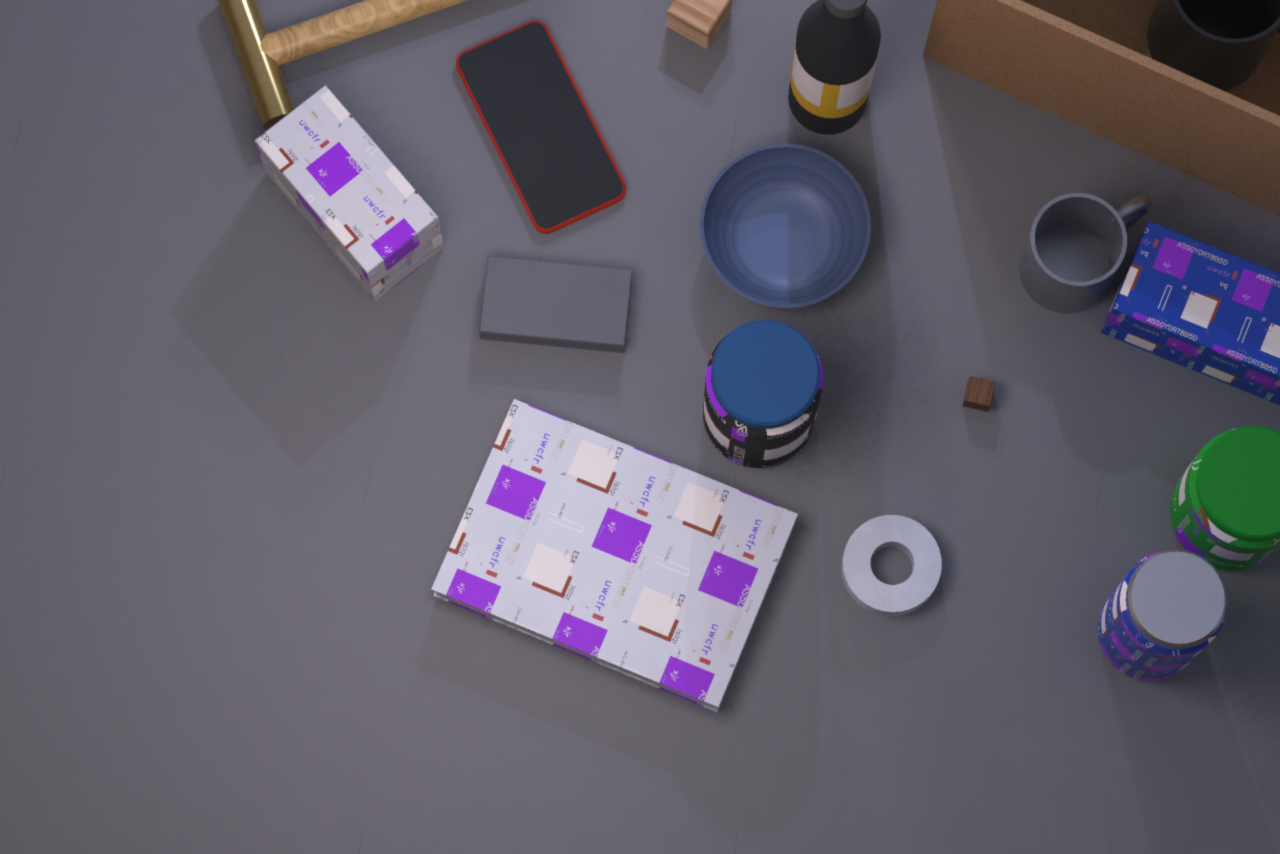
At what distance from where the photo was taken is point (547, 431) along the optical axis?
8.100 feet

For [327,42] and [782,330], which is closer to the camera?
[782,330]

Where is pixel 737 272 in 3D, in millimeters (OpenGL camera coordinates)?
(72, 114, -2513)

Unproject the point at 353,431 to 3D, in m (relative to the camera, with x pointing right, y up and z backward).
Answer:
(-0.211, -0.003, -2.497)

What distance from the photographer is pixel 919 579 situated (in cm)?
245.4

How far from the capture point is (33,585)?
2.470m

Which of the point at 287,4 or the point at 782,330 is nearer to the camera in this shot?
the point at 782,330

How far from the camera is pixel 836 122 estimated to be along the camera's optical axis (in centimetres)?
252.2

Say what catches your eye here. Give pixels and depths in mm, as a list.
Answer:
- book (614,555): 2448 mm
- box (350,193): 2454 mm

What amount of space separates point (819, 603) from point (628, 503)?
157 mm

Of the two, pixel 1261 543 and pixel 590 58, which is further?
pixel 590 58

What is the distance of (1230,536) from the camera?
2382mm

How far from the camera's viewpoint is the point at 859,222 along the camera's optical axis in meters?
2.508

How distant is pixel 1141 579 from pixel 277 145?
69.4 cm

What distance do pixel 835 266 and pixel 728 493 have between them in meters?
0.194

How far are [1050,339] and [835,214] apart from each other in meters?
0.184

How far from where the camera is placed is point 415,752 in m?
2.444

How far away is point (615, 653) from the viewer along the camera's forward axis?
2432 mm
